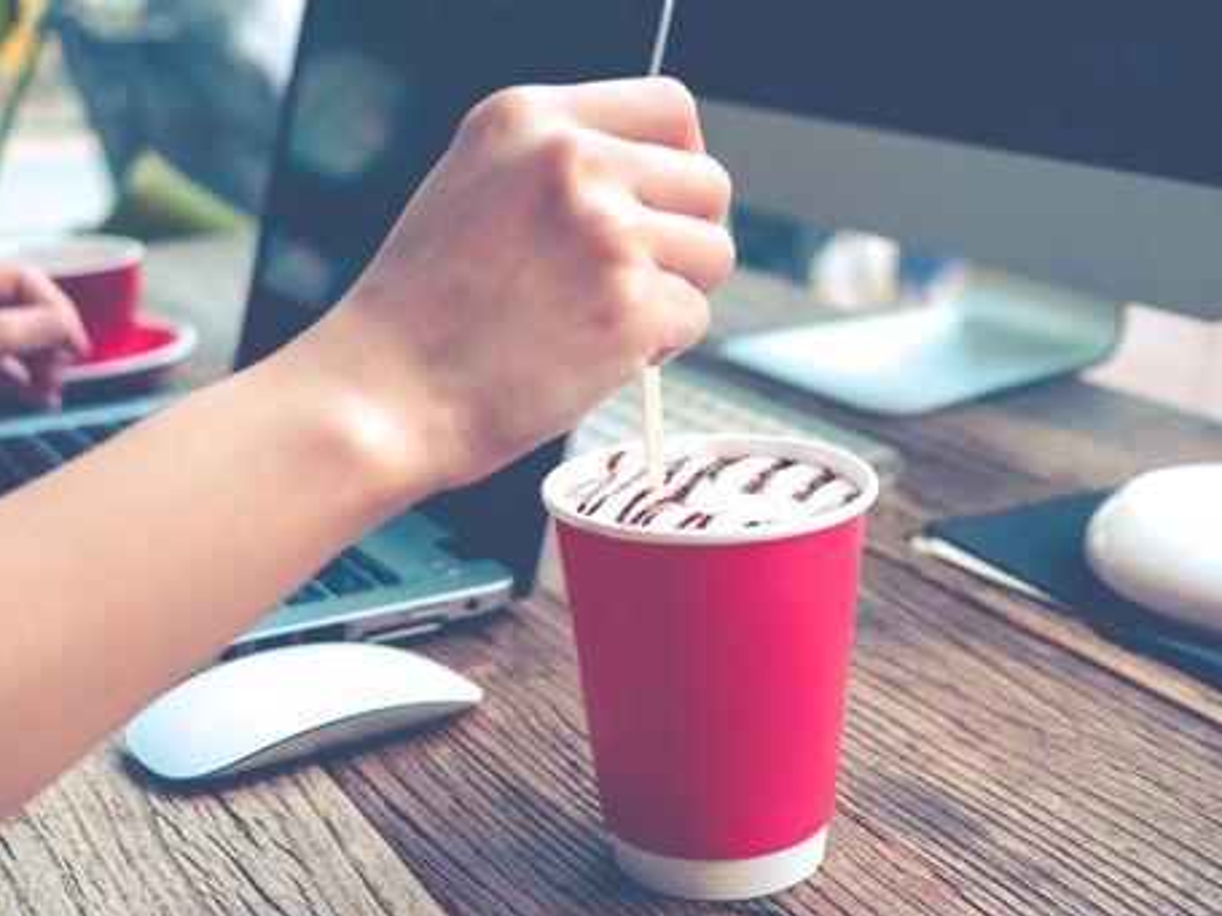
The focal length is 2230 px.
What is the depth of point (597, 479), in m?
0.57
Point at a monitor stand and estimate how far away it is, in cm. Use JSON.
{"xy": [938, 345], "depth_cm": 98.3}
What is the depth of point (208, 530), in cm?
51.3
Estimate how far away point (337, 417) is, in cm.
52.0
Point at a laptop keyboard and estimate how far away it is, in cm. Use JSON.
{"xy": [81, 439], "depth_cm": 87.0}
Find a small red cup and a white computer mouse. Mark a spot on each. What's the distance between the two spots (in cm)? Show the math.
Small red cup: at (715, 678), depth: about 54.6 cm
White computer mouse: at (291, 707), depth: about 61.9 cm
Offset in the image plane: about 11.5 cm
Depth offset = 61.9 - 54.6 = 7.3 cm
Straight-line distance = sqrt(offset in the image plane^2 + depth offset^2) = sqrt(11.5^2 + 7.3^2) = 13.6 cm
